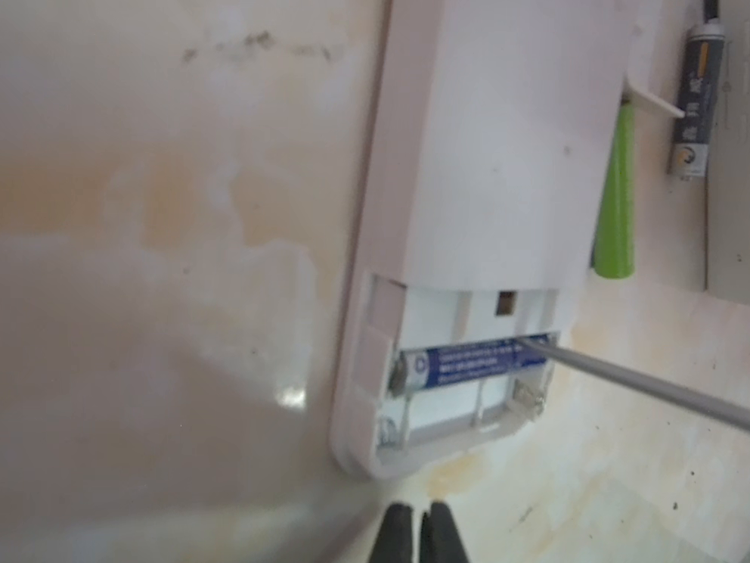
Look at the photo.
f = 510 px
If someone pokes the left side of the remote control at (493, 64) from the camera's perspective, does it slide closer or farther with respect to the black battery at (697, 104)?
closer
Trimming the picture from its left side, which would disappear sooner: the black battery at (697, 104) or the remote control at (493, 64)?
the remote control
